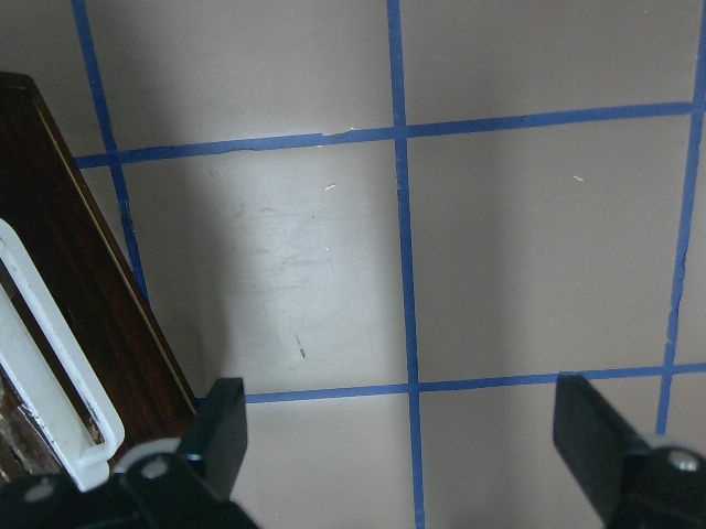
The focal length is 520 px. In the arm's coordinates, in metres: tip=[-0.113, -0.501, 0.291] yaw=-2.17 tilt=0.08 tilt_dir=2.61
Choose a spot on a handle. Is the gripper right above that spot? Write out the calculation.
Handle: pixel (84, 457)
Spot straight below the gripper: (380, 212)
Error right in the image ≈ -0.186 m
Error up in the image ≈ -0.120 m
Image right, in the arm's axes = (cos(yaw), sin(yaw)) = (cos(-2.17), sin(-2.17)) = (-0.564, -0.826)
Image up, in the arm's axes = (-sin(yaw), cos(yaw)) = (0.826, -0.564)
Move = error right × image right + error up × image up = -0.186 × (-0.564, -0.826) + (-0.120) × (0.826, -0.564) = (0.006, 0.221) m
New position = tip + move = (-0.113, -0.501) + (0.006, 0.221) = (-0.107, -0.280) m
Distance to move = √(0.006² + 0.221²) = 0.221 m
Lined up (within 0.02 m)? 0.221 ≥ 0.02, so no
